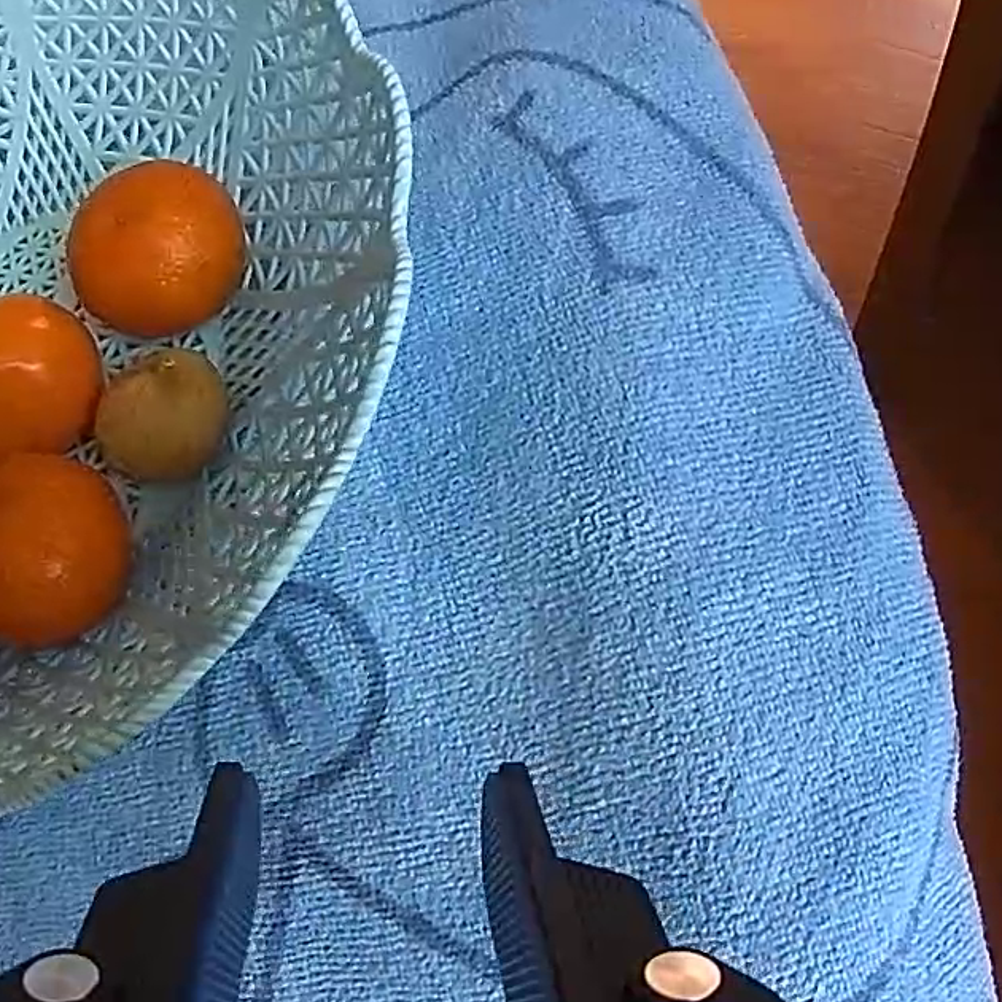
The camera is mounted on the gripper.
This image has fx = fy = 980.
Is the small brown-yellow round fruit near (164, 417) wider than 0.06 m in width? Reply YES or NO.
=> NO
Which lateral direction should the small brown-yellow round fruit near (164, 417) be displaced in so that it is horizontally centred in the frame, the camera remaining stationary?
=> right
